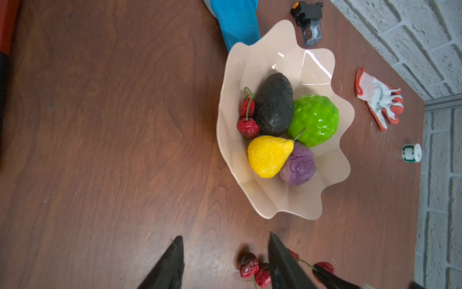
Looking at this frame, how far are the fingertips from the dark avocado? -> 16.6 cm
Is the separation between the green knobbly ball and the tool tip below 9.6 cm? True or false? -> False
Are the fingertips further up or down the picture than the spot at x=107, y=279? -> Up
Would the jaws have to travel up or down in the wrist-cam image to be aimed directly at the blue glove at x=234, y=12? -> Up
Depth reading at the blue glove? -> 24.4 cm
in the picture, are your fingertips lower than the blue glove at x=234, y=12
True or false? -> True
